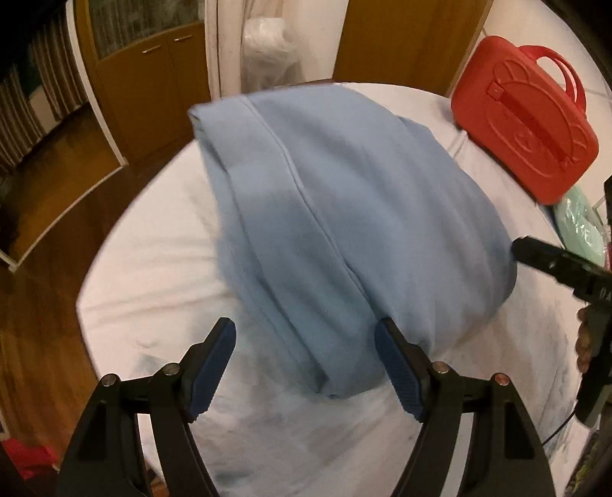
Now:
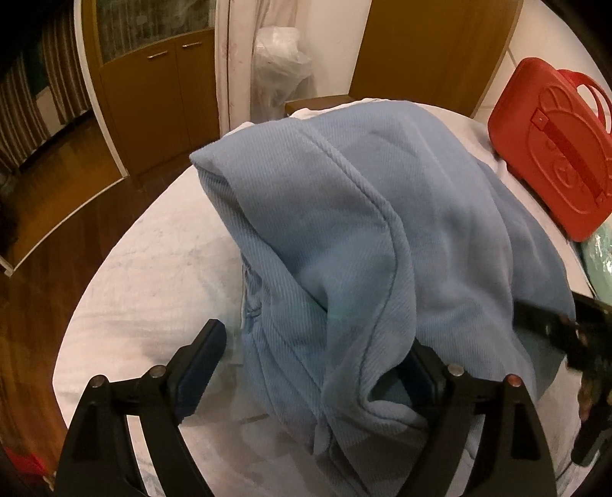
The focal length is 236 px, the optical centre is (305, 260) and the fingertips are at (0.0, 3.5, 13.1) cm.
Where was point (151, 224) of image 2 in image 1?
[151, 207]
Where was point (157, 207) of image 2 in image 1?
[155, 189]
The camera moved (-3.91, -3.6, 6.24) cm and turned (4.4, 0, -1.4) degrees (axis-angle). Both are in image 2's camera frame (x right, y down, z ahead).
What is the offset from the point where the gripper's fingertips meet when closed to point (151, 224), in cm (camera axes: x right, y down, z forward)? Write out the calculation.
In image 1: (151, 207)
Lens distortion: too large to triangulate
Depth by eye ≈ 18.6 cm
Right of the camera ≈ -14.6 cm
Down from the camera ≈ -3.3 cm
From the fingertips = (right, down, depth) - fingertips = (-14.6, -3.3, 18.6) - (0.0, 3.5, 13.1) = (-14.6, -6.8, 5.5) cm
Between the fingers? no
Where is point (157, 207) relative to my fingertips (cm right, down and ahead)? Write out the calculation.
In image 1: (155, 189)
Lens distortion: too large to triangulate
Depth by eye ≈ 19.4 cm
Right of the camera ≈ -14.5 cm
Down from the camera ≈ -5.2 cm
From the fingertips = (right, down, depth) - fingertips = (-14.5, -5.2, 19.4) - (0.0, 3.5, 13.1) = (-14.5, -8.7, 6.3) cm
Between the fingers? no
